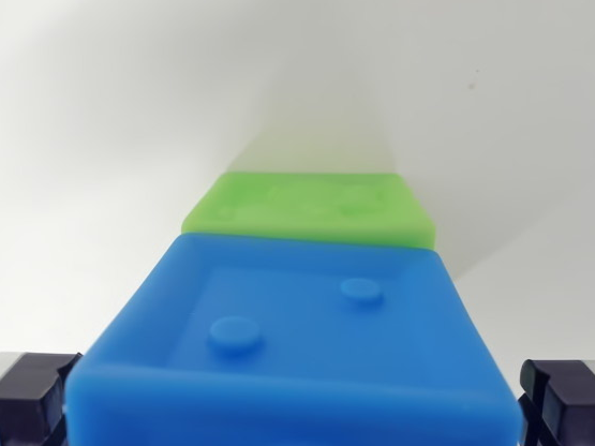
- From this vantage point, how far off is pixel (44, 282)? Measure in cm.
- About 17.5 cm.
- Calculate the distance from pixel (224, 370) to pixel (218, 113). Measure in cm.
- About 10.5 cm.
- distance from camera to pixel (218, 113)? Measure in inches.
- About 6.2 in.
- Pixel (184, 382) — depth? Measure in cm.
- About 6.6 cm.
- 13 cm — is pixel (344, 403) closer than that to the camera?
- Yes.
